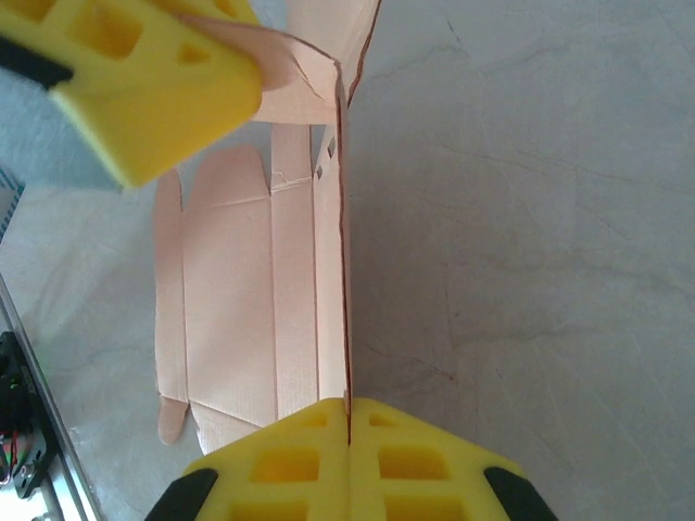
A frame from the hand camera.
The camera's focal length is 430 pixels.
(1) Please report the distance between the lens and the spot at <672, 37>.
Solution: Around 18.6 cm.
(2) Please report the distance between the lens and the paper box near <234, 304>.
Solution: Around 28.2 cm.
(3) Please report the distance between the lens and the spot at <285, 409>.
Solution: Around 25.0 cm.
(4) Please report the distance between the lens and the spot at <606, 200>.
Solution: Around 18.9 cm.
(5) Please report the distance between the lens and the spot at <462, 367>.
Solution: Around 21.1 cm.
(6) Please report the distance between the lens and the spot at <140, 457>.
Solution: Around 33.9 cm.
(7) Compared with the spot at <530, 39>, is the spot at <402, 103> farther from the camera?
Solution: Yes.
